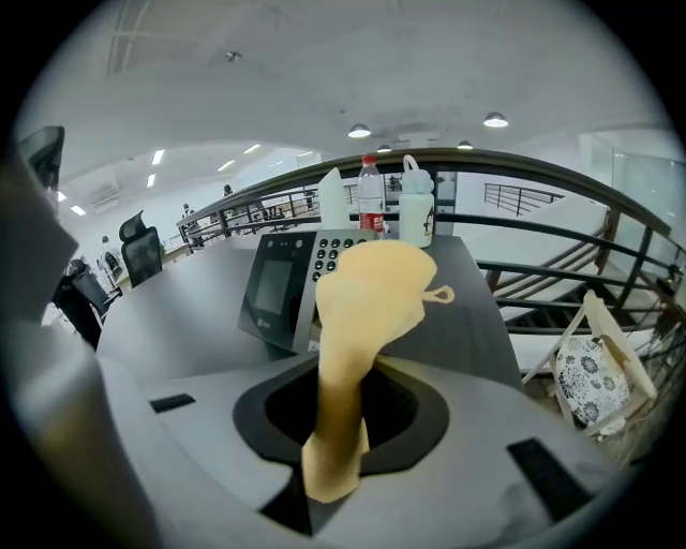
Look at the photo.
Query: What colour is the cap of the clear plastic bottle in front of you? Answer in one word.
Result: Red
Query: camera distance: the spot at pixel column 472, row 270 less than the spot at pixel column 374, row 178? (Y/N)
Result: Y
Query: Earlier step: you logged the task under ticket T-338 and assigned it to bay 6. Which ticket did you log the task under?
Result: I logged the task under ticket T-338.
Query: checking depth order, the spot at column 359, row 305 or the spot at pixel column 413, row 164 nearer the camera?
Result: the spot at column 359, row 305
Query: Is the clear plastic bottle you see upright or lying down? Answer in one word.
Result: Upright
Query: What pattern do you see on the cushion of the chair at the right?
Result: Dark flowers on white
